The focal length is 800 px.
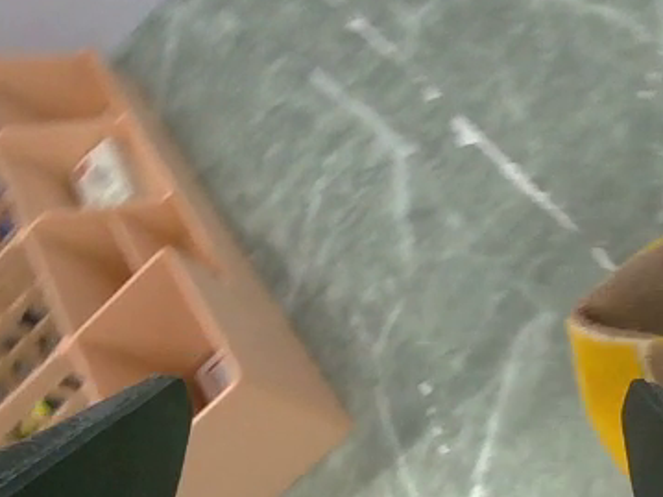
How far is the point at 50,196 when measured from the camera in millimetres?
477

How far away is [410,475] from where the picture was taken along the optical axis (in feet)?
1.162

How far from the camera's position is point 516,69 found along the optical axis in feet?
1.356

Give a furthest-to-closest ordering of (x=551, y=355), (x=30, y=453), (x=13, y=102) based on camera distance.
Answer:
(x=13, y=102) > (x=551, y=355) > (x=30, y=453)

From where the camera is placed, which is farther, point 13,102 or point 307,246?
point 13,102

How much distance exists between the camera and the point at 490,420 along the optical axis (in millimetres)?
344

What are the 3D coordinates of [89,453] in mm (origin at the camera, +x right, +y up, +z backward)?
(-32, -28, -111)

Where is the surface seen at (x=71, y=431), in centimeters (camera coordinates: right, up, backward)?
(-3.6, -2.6, -11.5)

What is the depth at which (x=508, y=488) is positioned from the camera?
32.7 cm

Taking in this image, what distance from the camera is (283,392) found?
0.342m

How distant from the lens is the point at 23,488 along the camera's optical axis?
0.095 meters

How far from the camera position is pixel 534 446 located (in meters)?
0.329

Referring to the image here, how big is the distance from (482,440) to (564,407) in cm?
3.9

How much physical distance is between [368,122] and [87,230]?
0.160m

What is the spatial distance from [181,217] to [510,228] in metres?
0.182

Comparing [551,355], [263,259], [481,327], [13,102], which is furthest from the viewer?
[13,102]

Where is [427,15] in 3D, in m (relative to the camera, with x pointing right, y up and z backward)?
(0.057, 0.133, -0.462)

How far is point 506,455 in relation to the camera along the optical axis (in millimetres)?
333

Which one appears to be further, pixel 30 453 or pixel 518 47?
pixel 518 47

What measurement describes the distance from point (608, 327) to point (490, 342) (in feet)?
0.271

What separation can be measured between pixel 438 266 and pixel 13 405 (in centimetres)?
20.8

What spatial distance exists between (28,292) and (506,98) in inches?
10.78

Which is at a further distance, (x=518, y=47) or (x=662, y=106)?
(x=518, y=47)
